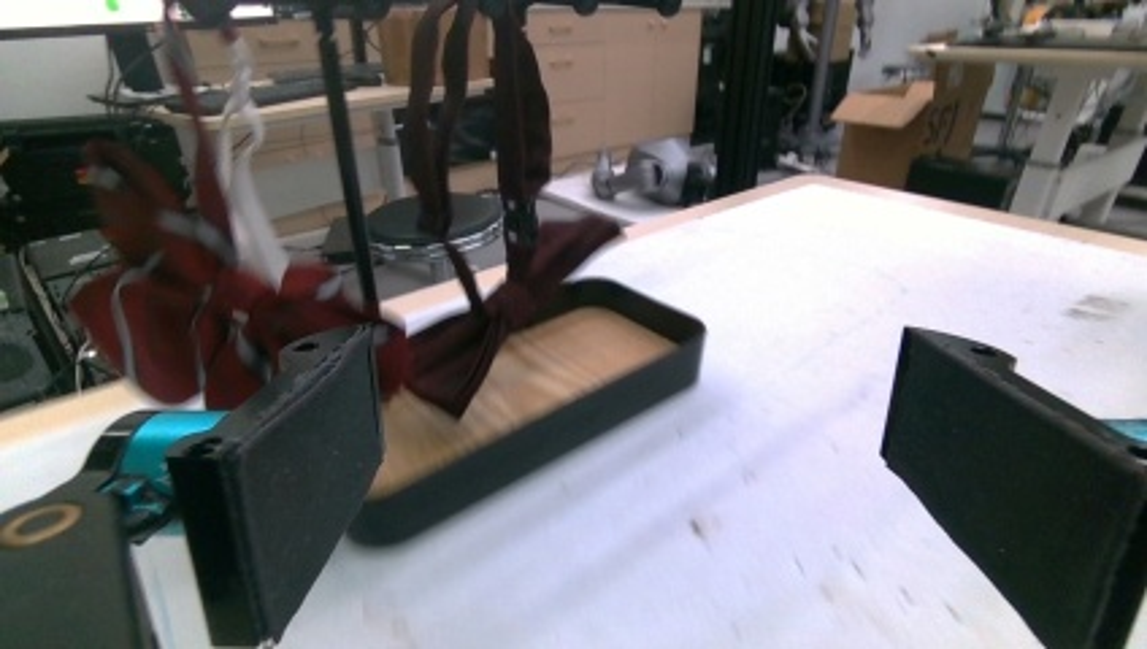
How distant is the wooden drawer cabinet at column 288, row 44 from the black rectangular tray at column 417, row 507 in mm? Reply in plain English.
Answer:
Looks like 2349mm.
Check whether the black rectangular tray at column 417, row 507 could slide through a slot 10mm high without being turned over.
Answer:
No.
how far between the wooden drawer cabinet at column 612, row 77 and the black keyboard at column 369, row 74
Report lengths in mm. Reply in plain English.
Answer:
approx 1907mm
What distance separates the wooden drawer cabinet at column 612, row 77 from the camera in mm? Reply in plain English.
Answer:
Estimated at 3187mm.
